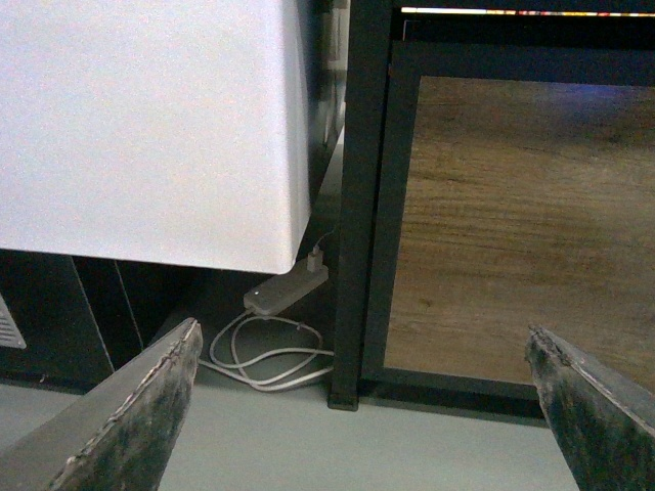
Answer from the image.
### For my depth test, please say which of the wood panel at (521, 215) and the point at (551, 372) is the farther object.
The wood panel at (521, 215) is deeper.

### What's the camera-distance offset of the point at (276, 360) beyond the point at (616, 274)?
The point at (276, 360) is farther by 30.9 centimeters.

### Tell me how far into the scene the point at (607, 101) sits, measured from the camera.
Somewhere near 39.1 centimeters.

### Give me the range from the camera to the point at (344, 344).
The point at (344, 344) sits about 63.8 centimeters away.

